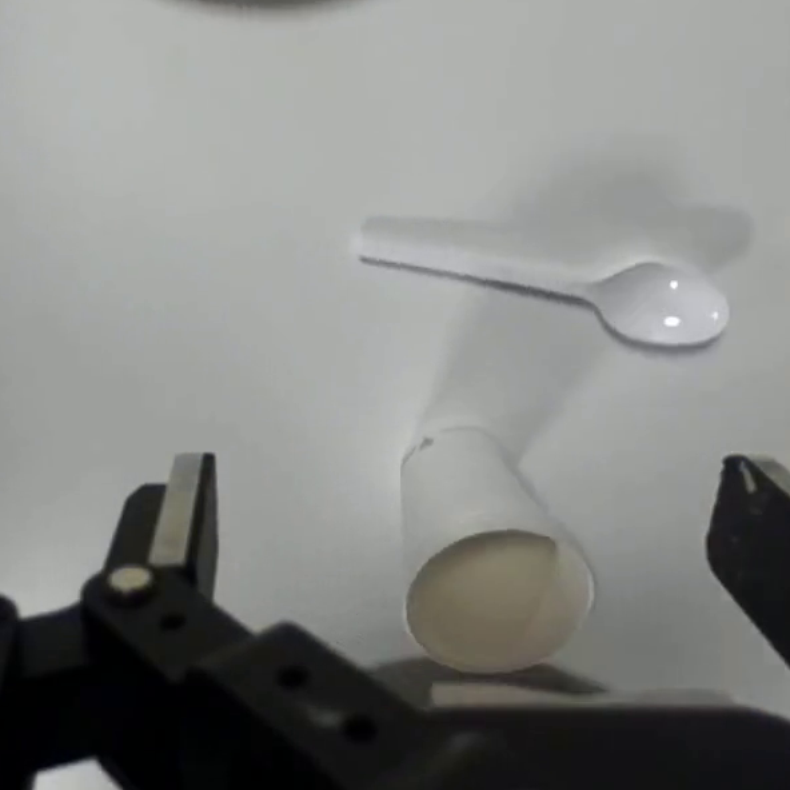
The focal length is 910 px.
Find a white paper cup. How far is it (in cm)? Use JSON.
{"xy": [498, 585], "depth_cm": 39.0}
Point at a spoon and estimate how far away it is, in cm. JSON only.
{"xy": [658, 300], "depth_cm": 40.1}
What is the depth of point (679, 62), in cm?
37.1
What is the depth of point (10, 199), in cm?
39.4
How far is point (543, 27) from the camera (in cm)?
36.5
